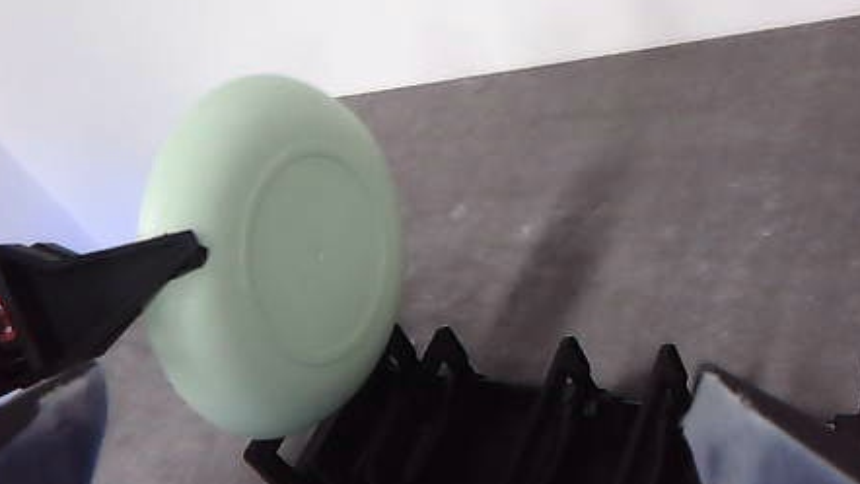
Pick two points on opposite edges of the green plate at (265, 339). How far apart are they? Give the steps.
Real span ≈ 17.8 cm
Edge pixels: (261, 76), (283, 435)
Span in pixels = √((283 − 261)² + (435 − 76)²) = 360 px
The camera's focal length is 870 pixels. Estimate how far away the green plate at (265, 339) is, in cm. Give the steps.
Distance from the camera = focal length × real span ÷ span in pixels = 870 × 17.8 ÷ 360 = 43.0 cm
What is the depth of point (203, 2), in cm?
103.9
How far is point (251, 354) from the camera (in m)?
0.41
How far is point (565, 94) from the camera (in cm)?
82.5
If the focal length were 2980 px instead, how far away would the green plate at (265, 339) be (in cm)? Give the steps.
Distance from the camera = focal length × real span ÷ span in pixels = 2980 × 17.8 ÷ 360 = 147.3 cm
